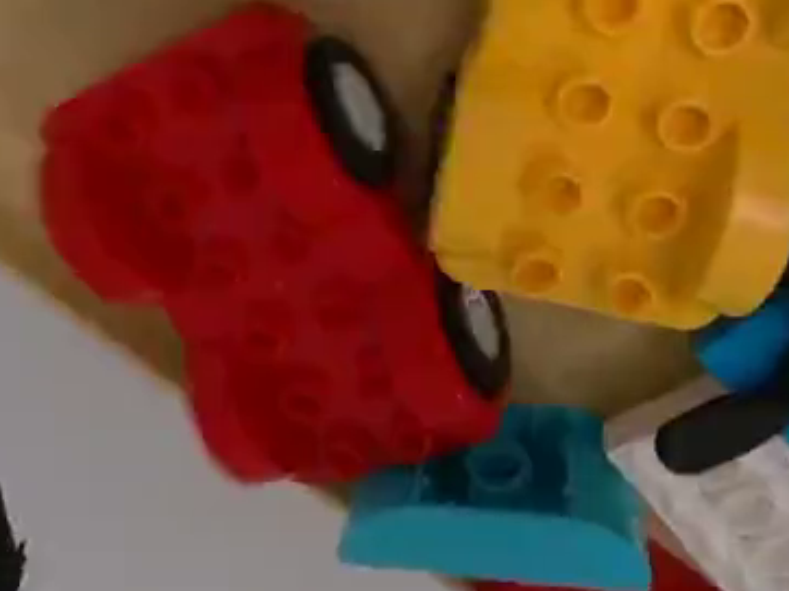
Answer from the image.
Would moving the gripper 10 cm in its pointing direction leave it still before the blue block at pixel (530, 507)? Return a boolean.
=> False
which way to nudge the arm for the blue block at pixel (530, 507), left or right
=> right
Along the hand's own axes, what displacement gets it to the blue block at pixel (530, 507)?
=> Right: 2.1 cm, down: 5.3 cm, forward: 5.5 cm
